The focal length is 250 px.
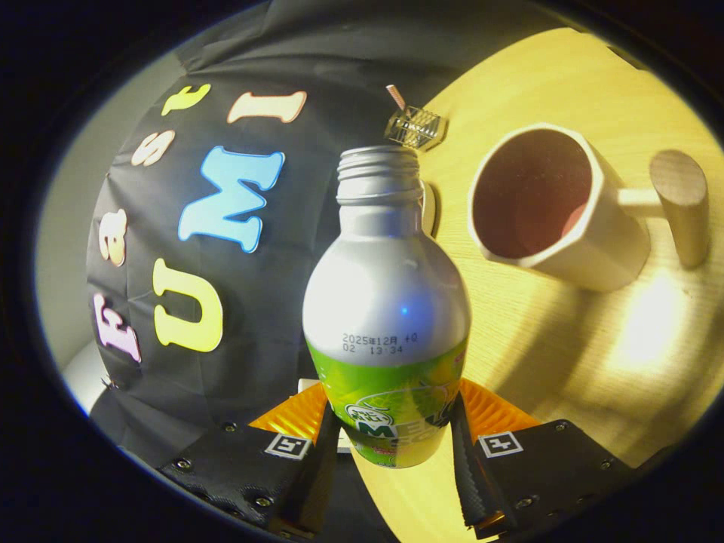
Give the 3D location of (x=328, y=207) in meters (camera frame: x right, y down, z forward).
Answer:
(-0.098, -0.204, 0.670)

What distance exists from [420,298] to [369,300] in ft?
0.050

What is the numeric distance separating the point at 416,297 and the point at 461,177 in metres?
0.341

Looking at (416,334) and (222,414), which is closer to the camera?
(416,334)

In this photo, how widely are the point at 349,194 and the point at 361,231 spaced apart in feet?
0.049

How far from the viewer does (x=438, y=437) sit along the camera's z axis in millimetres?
105

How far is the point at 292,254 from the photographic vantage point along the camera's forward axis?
0.662 meters

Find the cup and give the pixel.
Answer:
(547, 207)

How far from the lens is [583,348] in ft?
0.406

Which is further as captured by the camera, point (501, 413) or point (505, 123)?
point (505, 123)

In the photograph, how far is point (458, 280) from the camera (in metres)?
0.082

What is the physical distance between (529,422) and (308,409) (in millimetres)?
103

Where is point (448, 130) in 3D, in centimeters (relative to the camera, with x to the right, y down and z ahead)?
(15.7, -32.3, 39.2)

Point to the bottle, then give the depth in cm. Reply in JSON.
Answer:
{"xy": [387, 302], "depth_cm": 7.1}

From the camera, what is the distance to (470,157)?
31.2cm

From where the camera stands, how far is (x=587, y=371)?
0.112 metres

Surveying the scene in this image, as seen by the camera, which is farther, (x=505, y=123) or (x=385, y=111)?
(x=385, y=111)

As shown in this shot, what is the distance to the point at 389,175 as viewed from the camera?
2.89 inches

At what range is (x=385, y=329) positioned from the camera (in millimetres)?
71
